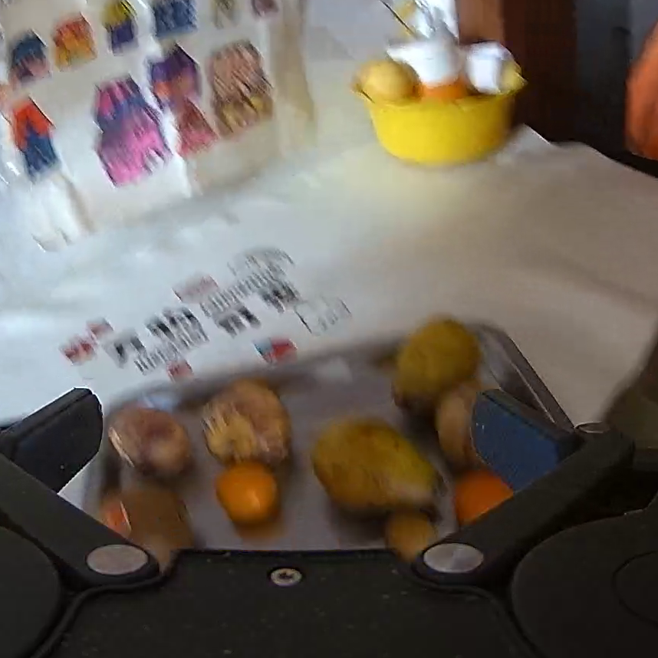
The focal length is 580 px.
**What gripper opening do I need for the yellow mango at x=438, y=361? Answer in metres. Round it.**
Probably around 0.06 meters.

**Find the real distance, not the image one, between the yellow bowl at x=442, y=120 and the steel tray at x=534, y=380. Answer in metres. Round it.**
0.35 meters or so.

